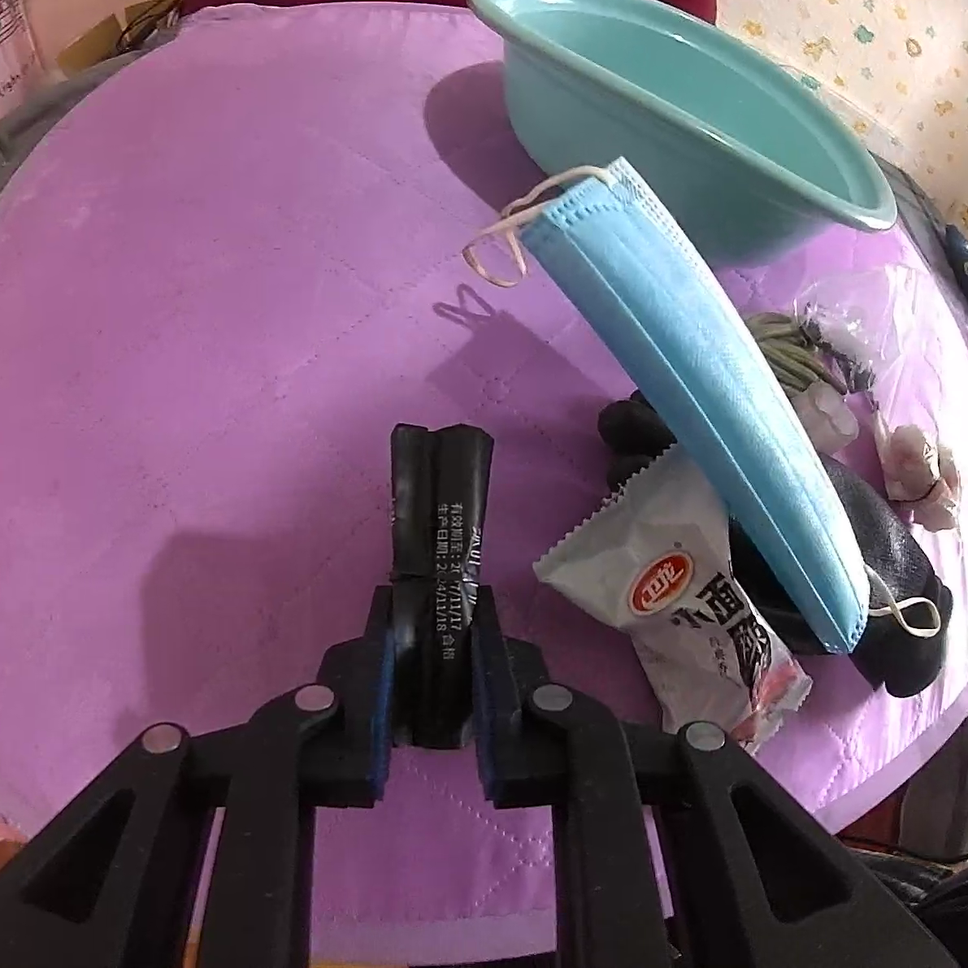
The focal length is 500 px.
Does the width of the black packet at (x=438, y=470) exceed 50 mm? (yes/no)
Answer:
No
What's the depth of the black packet at (x=438, y=470) in this frame (mm)?
Answer:
116 mm
What depth would a depth sensor at the camera report for the blue mask (mm)?
Answer:
103 mm
